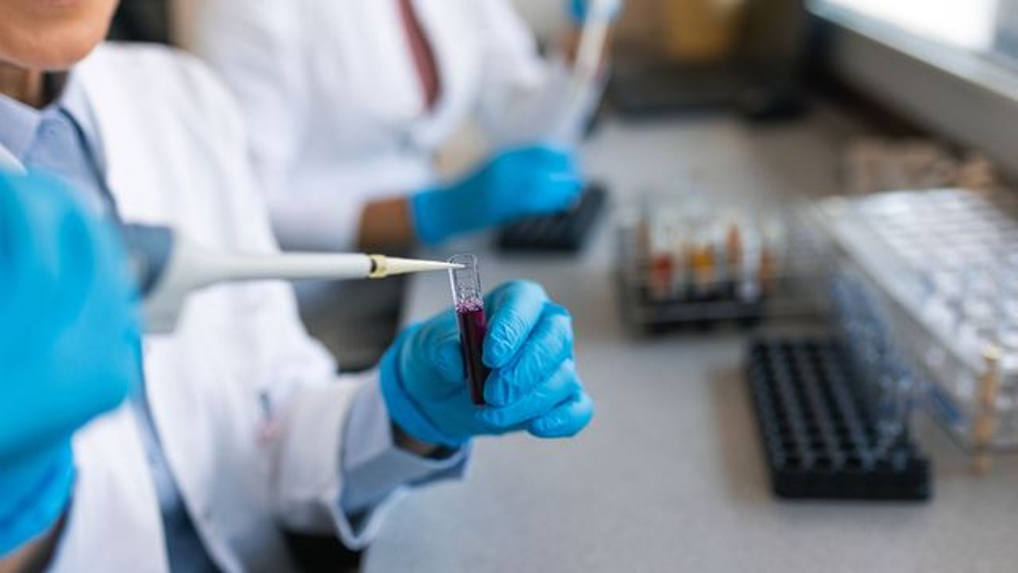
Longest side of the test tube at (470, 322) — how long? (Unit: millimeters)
83
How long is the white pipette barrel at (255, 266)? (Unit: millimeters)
145
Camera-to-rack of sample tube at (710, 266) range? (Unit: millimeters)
946
